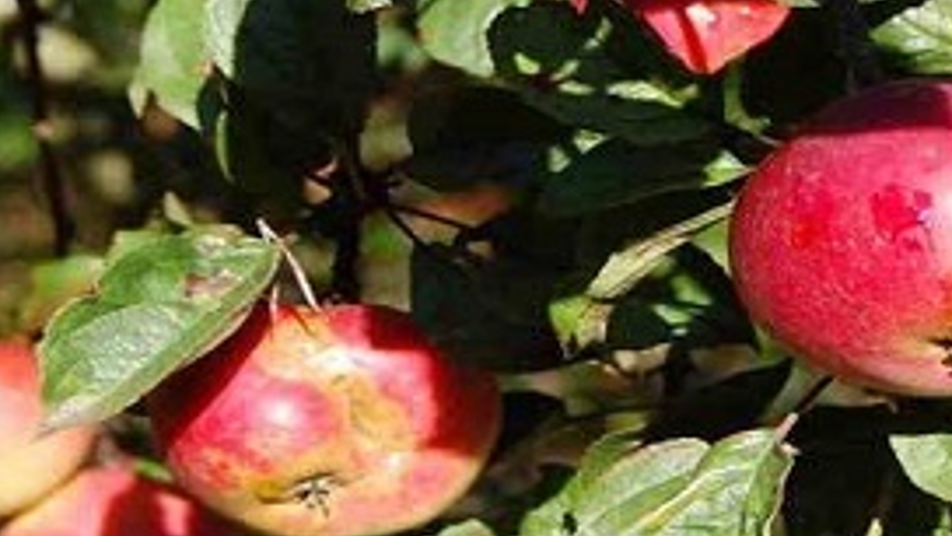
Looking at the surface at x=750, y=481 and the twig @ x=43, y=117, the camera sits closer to the surface at x=750, y=481.
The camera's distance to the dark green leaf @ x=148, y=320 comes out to 77 cm.
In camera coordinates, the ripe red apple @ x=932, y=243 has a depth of 68 cm.
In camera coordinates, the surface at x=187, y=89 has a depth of 83 cm.
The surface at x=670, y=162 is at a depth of 74 cm.
